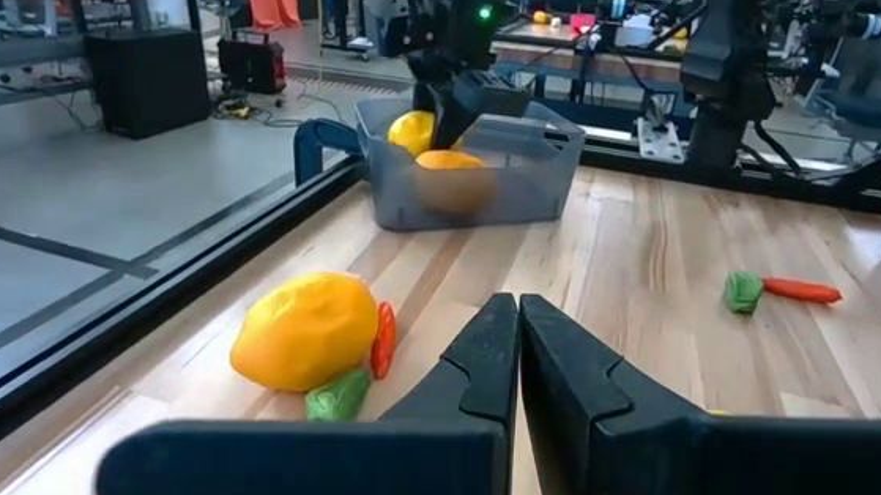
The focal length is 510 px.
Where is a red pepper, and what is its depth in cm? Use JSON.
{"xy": [382, 352], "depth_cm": 29.4}
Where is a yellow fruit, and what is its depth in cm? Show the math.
Pixel: (308, 330)
Opposite edges: (238, 372), (370, 295)
Span in pixels = sqrt((370 - 238)**2 + (372 - 295)**2) = 153 px
True span ~ 7.5 cm
Distance = focal length * true span / span in pixels = 510 * 7.5 / 153 = 25.0 cm
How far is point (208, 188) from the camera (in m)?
2.56
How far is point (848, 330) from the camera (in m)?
0.36
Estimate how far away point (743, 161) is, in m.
0.62
